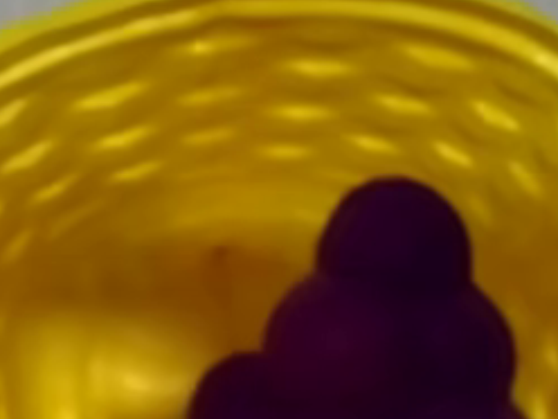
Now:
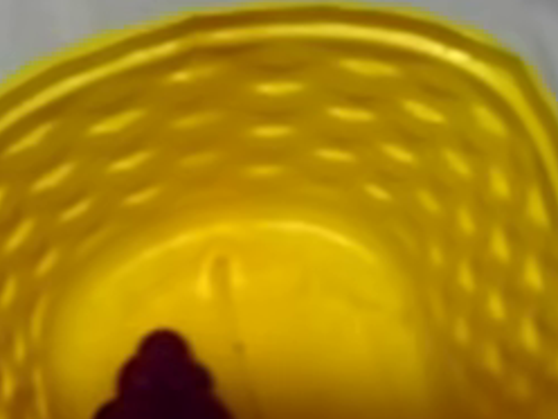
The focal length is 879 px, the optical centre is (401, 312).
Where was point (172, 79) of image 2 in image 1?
[186, 51]
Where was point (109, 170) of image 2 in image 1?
[97, 147]
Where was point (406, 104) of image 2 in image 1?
[474, 104]
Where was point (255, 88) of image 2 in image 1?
[289, 65]
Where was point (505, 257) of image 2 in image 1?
out of view
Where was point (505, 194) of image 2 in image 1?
out of view
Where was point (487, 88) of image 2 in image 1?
out of view
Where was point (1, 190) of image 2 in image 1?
out of view
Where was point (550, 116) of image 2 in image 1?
out of view
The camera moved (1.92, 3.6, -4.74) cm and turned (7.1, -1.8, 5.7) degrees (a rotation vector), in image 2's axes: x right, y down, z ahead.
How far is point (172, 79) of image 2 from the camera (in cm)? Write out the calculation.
Same point in image 1: (186, 51)
Lens distortion: too large to triangulate
Depth ≈ 23.4 cm
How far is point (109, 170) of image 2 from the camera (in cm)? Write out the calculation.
Same point in image 1: (97, 147)
Lens distortion: too large to triangulate
Depth ≈ 25.9 cm
